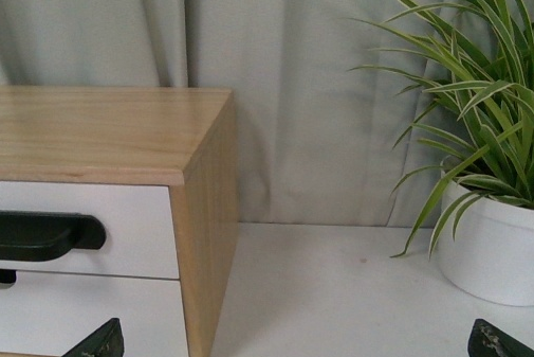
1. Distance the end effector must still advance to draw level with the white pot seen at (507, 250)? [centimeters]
roughly 30.4 cm
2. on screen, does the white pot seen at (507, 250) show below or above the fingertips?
above
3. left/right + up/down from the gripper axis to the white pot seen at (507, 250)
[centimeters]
right 26.3 cm; down 17.0 cm
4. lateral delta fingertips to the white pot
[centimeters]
right 26.3 cm
